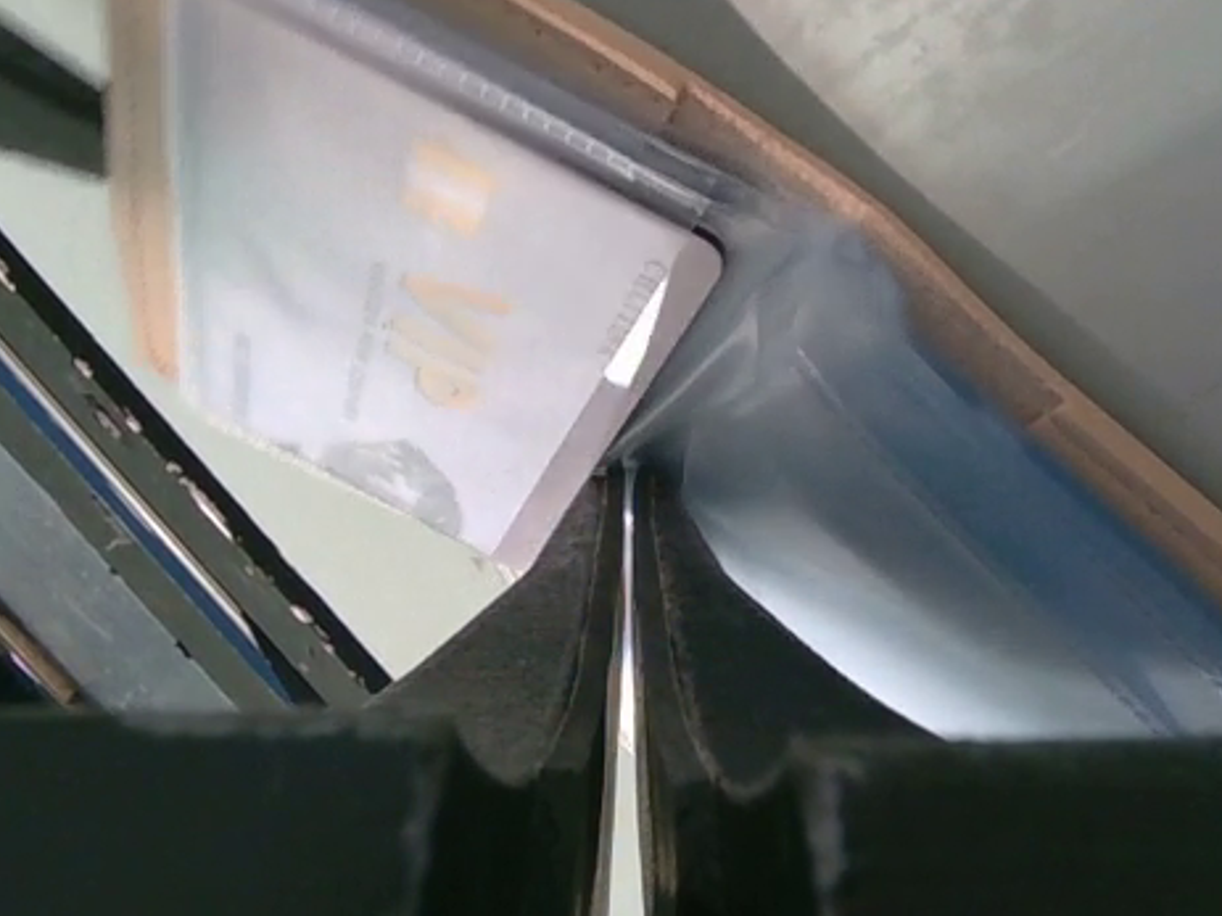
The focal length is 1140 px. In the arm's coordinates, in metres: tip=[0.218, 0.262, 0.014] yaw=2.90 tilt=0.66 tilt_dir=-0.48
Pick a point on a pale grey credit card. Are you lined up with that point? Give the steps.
Pale grey credit card: at (436, 299)
Where the gripper would land, going straight down: (644, 477)
Offset right in the image: about -0.018 m
Offset up in the image: about 0.032 m
Image right, in the arm's axes = (cos(yaw), sin(yaw)) = (cos(2.90), sin(2.90)) = (-0.971, 0.239)
Image up, in the arm's axes = (-sin(yaw), cos(yaw)) = (-0.239, -0.971)
Move = offset right * image right + offset up * image up = -0.018 * (-0.971, 0.239) + 0.032 * (-0.239, -0.971) = (0.010, -0.035) m
New position = tip + move = (0.218, 0.262) + (0.010, -0.035) = (0.228, 0.227) m
Length of the move = sqrt(0.010^2 + (-0.035)^2) = 0.036 m
Lined up (within 0.02 m)? 0.036 >= 0.02, so no
